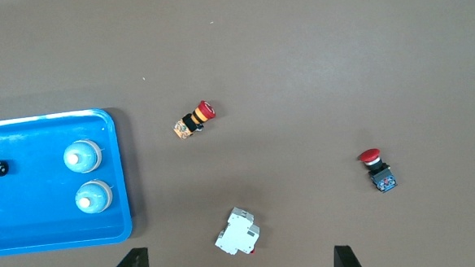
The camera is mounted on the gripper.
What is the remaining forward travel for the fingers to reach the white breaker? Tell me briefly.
16.3 inches ahead.
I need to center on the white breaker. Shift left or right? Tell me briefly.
Left, I think.
